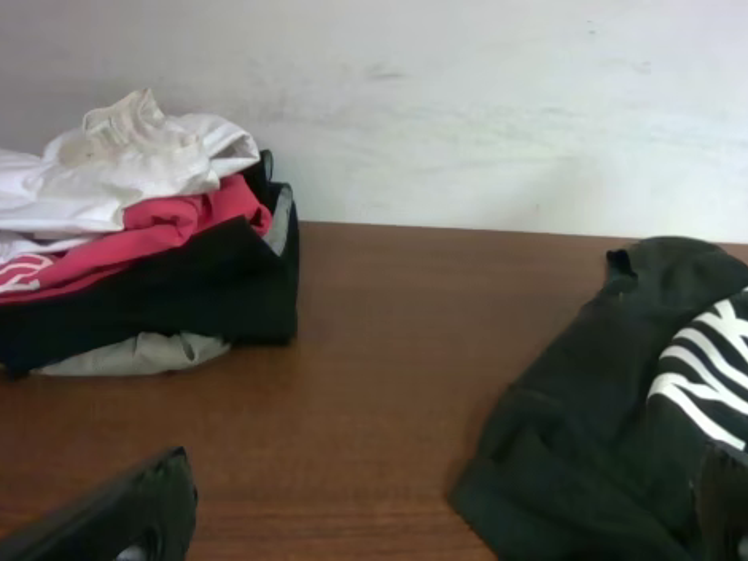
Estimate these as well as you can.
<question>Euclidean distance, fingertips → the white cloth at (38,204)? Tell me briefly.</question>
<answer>Distance from the fingertips to the white cloth at (38,204): 0.438m.</answer>
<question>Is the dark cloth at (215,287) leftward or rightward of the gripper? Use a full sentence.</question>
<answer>Relative to the end effector, the dark cloth at (215,287) falls on the left.</answer>
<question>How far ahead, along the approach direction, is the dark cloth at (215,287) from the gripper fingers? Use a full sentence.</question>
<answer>The approach-axis offset between the TCP and the dark cloth at (215,287) is 0.282m.</answer>
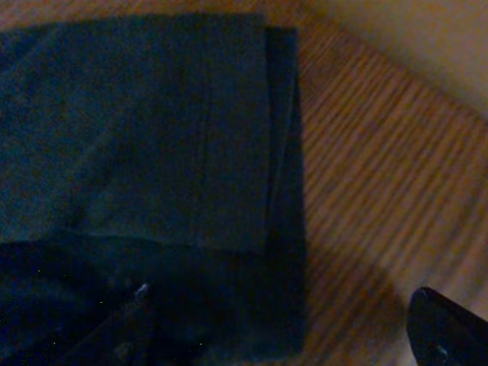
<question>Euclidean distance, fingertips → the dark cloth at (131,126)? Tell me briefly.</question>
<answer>Distance from the fingertips to the dark cloth: 0.077m.</answer>
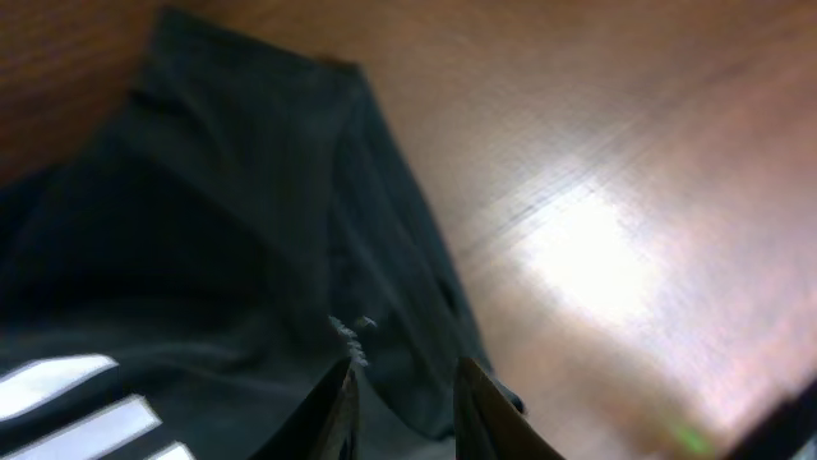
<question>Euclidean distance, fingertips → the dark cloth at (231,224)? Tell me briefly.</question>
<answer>Distance from the fingertips to the dark cloth at (231,224): 0.129m.</answer>
